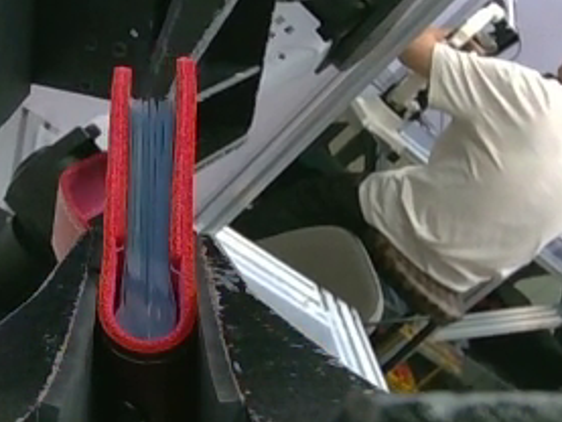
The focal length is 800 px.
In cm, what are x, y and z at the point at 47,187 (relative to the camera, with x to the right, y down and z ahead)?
(-15.7, -1.5, 52.1)

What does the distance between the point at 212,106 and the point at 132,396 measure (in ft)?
0.499

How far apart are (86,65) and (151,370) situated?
0.169 metres

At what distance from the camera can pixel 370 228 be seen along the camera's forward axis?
7.222 ft

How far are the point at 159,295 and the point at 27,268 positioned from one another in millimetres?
465

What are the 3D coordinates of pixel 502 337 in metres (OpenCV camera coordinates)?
(0.975, 0.562, 3.816)

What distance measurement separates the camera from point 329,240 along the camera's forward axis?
1.434 metres

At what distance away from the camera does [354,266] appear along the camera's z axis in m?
1.350

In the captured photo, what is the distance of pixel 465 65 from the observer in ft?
6.160

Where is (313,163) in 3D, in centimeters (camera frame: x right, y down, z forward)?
(10.3, -16.4, 275.2)

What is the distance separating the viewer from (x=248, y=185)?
0.908 m

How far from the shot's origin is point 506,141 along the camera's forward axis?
1907 millimetres

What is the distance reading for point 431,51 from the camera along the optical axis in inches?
74.38

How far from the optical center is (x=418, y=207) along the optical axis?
81.99 inches

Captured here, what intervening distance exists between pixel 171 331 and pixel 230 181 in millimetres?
812

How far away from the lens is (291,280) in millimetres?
1047

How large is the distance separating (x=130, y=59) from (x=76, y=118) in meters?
0.631
